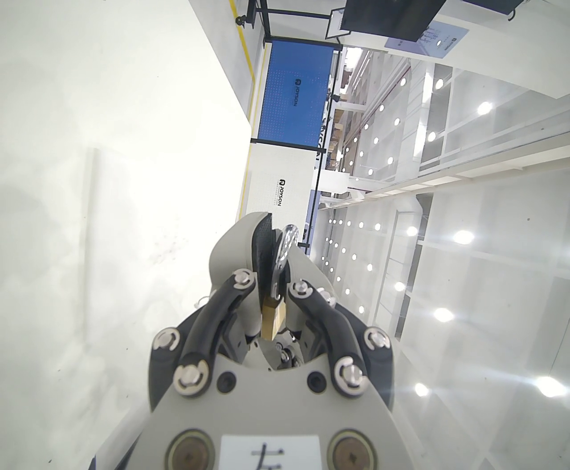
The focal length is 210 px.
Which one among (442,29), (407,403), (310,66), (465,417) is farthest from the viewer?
(407,403)

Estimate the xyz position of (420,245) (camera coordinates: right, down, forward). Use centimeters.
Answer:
(332.5, 25.8, 485.3)

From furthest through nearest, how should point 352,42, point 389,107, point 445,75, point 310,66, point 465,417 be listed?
point 389,107 → point 445,75 → point 465,417 → point 310,66 → point 352,42

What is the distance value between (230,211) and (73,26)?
0.520 metres

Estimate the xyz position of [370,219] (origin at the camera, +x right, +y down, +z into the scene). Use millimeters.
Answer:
(2853, -464, 6474)

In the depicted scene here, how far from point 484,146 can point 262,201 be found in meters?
3.932

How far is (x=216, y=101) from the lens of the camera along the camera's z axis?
0.388 meters

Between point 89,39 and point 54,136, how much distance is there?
3.19 inches

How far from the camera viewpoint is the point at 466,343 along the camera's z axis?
3535 mm

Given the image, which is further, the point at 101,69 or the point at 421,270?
the point at 421,270

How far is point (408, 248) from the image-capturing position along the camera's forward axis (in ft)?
16.853

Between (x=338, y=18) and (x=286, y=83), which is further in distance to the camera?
(x=286, y=83)

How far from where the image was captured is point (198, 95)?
1.060 feet

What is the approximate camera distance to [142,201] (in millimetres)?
253

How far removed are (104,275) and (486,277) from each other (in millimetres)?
4940

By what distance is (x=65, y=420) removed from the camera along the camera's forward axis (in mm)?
192

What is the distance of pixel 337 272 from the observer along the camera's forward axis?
7.685 m

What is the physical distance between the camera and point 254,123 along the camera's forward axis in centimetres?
305.4

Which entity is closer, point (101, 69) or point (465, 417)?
point (101, 69)

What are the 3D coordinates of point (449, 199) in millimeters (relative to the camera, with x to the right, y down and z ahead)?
(3516, -725, 4196)

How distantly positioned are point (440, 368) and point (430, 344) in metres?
0.449

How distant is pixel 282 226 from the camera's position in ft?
10.260

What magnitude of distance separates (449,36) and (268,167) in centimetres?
258.5
